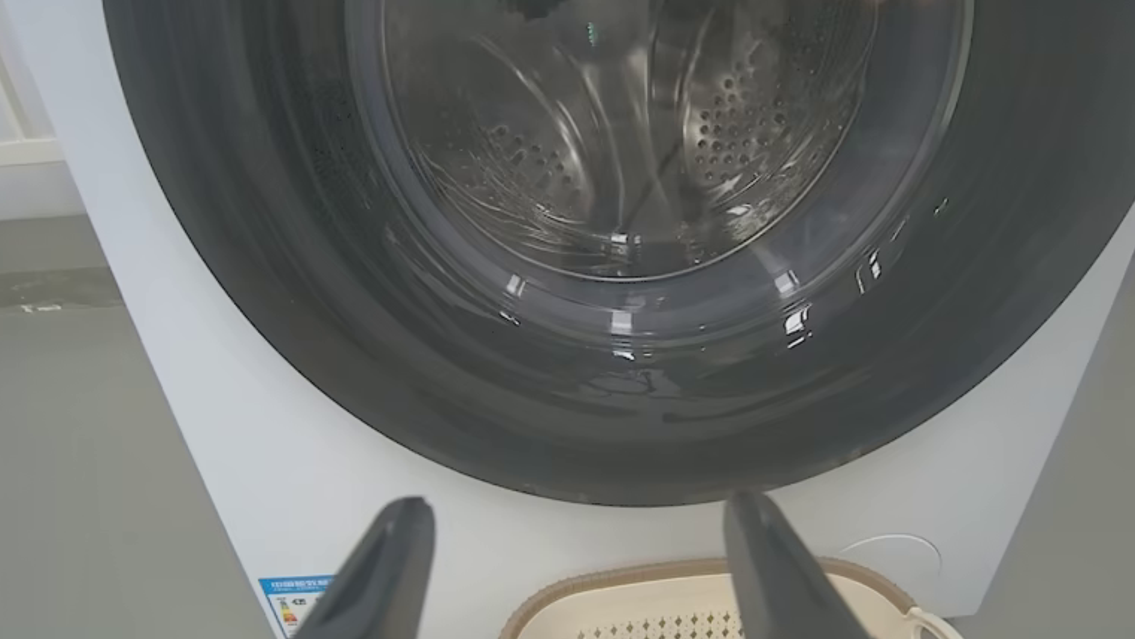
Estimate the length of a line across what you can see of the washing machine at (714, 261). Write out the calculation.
Actual size: about 57.3 cm
Opposite edges: (109, 261), (1126, 261)
Size in the image = 1126 - 109 = 1017 px
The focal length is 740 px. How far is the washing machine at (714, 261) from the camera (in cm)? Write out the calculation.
Distance from the camera = focal length * actual size / size in the image = 740 * 57.3 / 1017 = 41.7 cm
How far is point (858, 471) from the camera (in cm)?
50.6
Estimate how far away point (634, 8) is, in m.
0.379
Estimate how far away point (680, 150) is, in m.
0.425
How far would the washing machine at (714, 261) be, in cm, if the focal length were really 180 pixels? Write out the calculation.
Distance from the camera = focal length * actual size / size in the image = 180 * 57.3 / 1017 = 10.1 cm
